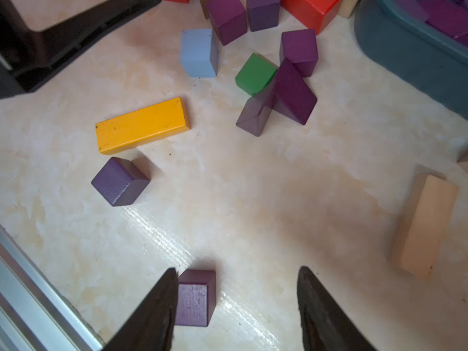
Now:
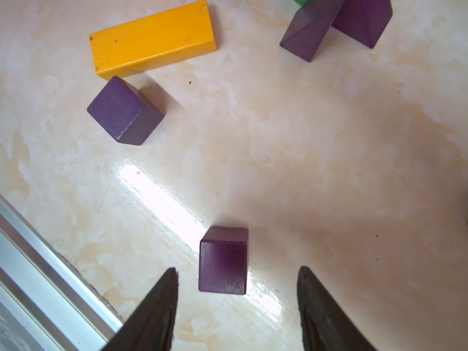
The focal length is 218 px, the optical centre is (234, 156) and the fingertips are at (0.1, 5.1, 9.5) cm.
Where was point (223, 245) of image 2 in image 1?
[195, 286]
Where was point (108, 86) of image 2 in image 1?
[107, 165]
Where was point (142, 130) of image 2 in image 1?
[133, 194]
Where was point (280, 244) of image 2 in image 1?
[240, 283]
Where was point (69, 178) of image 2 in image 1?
[75, 232]
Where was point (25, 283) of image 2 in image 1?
[34, 325]
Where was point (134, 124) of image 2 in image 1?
[126, 191]
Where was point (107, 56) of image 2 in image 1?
[108, 139]
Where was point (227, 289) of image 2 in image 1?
[199, 323]
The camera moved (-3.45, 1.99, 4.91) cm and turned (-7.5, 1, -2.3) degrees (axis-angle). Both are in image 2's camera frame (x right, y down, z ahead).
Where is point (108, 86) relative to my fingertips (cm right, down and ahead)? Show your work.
In image 1: (107, 165)
Lens distortion: small, but non-square pixels can throw off triangulation
Depth by eye ≈ 14.2 cm
Right of the camera ≈ -8.3 cm
Down from the camera ≈ -4.2 cm
Offset = (right, down, depth) − fingertips = (-8.3, -4.2, 14.2) − (0.1, 5.1, 9.5) = (-8.4, -9.3, 4.7) cm
Is that point where the fingertips would close? no
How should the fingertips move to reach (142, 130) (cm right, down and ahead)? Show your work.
In image 1: (133, 194)
Lens distortion: small, but non-square pixels can throw off triangulation
Depth by eye ≈ 15.6 cm
Right of the camera ≈ -6.6 cm
Down from the camera ≈ -1.7 cm
Offset = (right, down, depth) − fingertips = (-6.6, -1.7, 15.6) − (0.1, 5.1, 9.5) = (-6.7, -6.8, 6.1) cm
Is that point where the fingertips would close? no
